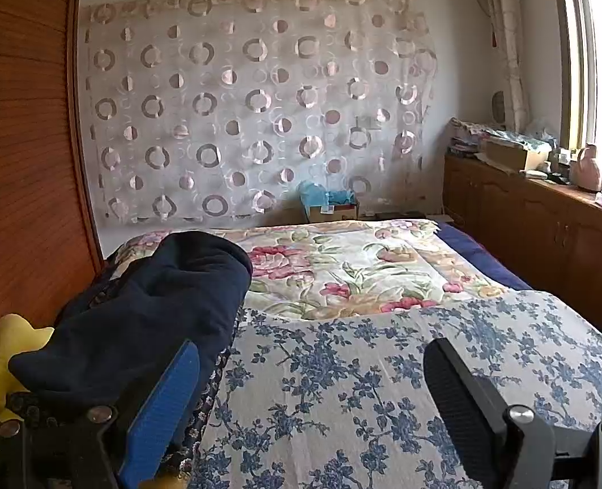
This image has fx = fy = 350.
Find the blue-flowered sheet. Give the pixel, then the depth in m. [376, 412], 0.30 m
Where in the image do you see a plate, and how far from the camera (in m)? Plate not visible
Is the surface at [159, 446] nearer to the camera than the surface at [63, 243], or the other way round? The surface at [159, 446]
